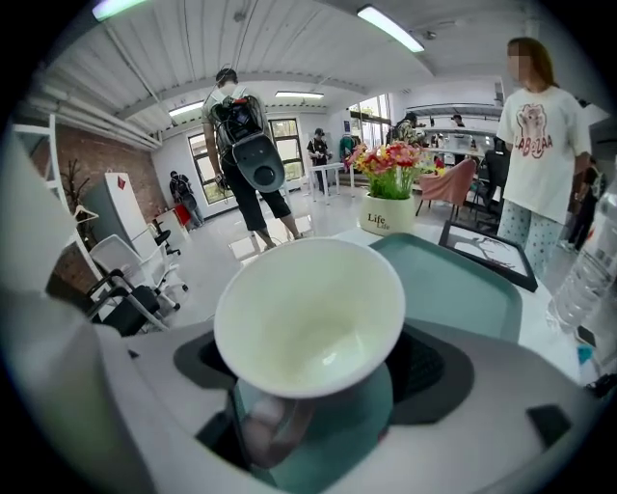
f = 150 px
<question>How far does the flower pot @ column 386, row 221 lie from the point of view of this shot?</question>
<answer>27 centimeters.</answer>
<question>Say the depth of pixel column 413, row 267.</question>
<answer>20 centimeters.</answer>
<question>Along the viewing direction, how far away is pixel column 216, row 194?</question>
<answer>352 centimeters.</answer>
<question>Estimate how far the flower pot @ column 386, row 221 lies from pixel column 373, row 163 in the physical scene.</question>
<answer>11 centimeters.</answer>
<question>From this vantage point, how far off is pixel column 198, row 160?</question>
<answer>299 centimeters.</answer>
<question>Measure pixel column 236, row 243 to pixel column 216, row 194, straight line.</question>
<answer>254 centimeters.</answer>
<question>Find the distance between pixel column 236, row 243 and the camera.</question>
<answer>206 centimeters.</answer>
